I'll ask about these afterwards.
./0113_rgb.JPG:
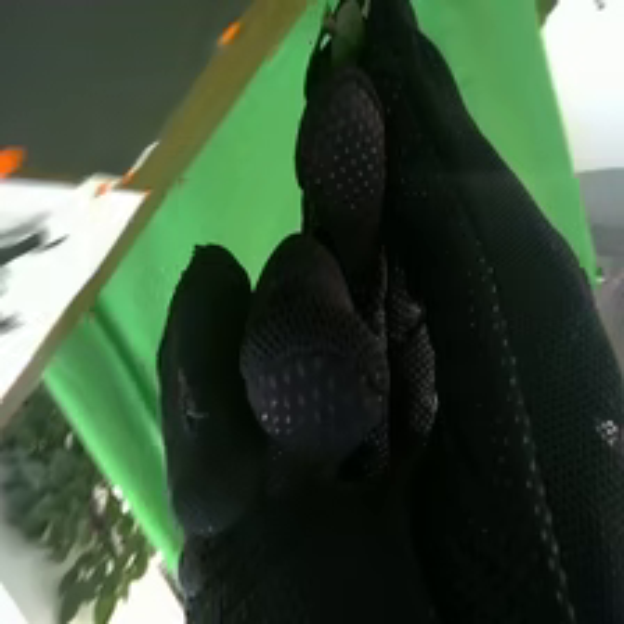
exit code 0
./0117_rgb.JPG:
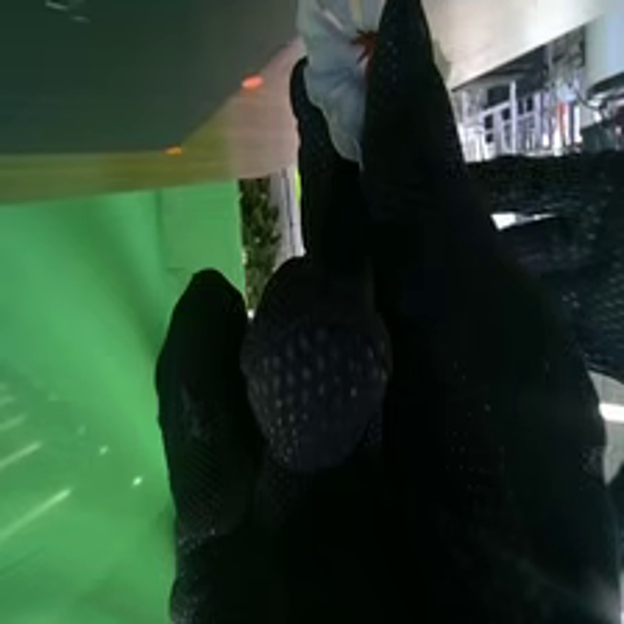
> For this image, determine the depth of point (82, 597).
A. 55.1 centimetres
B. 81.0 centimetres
B.
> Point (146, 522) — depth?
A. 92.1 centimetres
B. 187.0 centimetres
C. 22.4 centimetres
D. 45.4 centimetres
A.
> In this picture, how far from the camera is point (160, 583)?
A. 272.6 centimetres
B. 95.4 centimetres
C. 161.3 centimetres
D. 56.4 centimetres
B.
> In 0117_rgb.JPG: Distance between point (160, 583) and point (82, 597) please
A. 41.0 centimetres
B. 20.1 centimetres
B.
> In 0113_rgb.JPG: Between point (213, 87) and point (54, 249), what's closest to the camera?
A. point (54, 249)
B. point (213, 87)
A.
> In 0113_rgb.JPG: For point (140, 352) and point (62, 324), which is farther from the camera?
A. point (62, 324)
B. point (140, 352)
B.
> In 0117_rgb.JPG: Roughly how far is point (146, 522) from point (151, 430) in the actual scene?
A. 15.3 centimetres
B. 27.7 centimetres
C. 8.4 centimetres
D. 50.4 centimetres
A.
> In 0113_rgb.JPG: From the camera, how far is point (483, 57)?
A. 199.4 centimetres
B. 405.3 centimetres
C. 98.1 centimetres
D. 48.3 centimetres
C.
